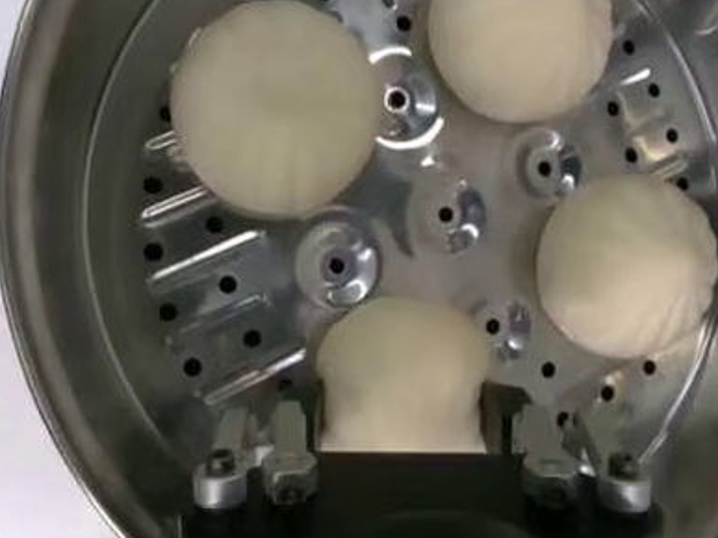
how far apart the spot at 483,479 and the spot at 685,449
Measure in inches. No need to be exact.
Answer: 5 inches
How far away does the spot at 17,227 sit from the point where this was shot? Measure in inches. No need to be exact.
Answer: 6 inches
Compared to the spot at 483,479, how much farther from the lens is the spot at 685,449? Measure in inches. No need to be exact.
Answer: 4 inches
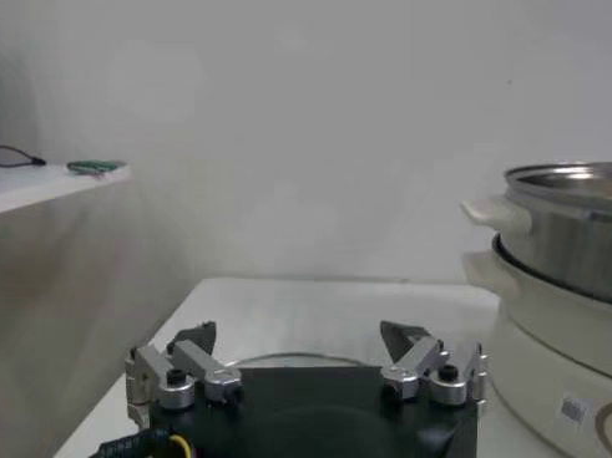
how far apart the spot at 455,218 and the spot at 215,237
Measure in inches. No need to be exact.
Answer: 16 inches
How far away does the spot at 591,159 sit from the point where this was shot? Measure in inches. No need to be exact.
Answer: 26 inches
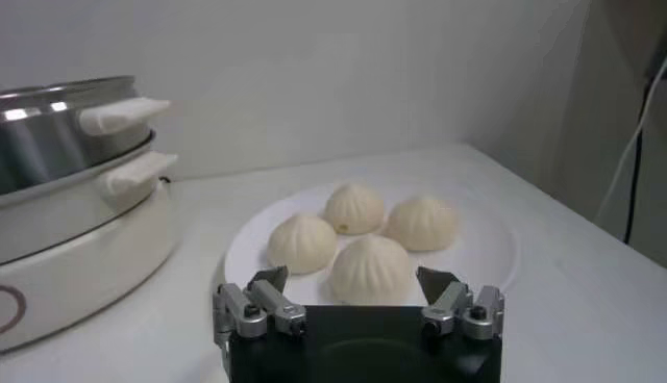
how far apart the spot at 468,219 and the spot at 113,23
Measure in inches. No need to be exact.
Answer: 26 inches
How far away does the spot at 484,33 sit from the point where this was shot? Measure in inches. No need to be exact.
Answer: 25 inches
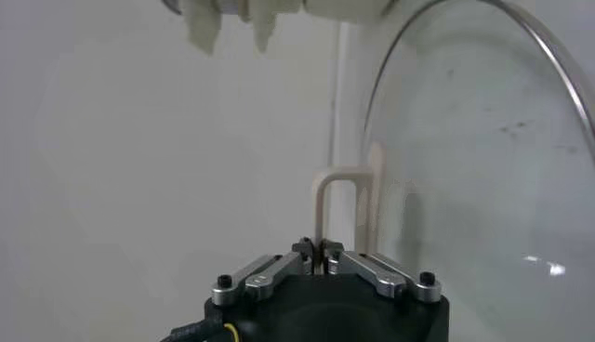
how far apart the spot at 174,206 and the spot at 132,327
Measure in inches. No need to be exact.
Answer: 10 inches
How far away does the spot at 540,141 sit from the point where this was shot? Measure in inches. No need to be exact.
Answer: 5 inches
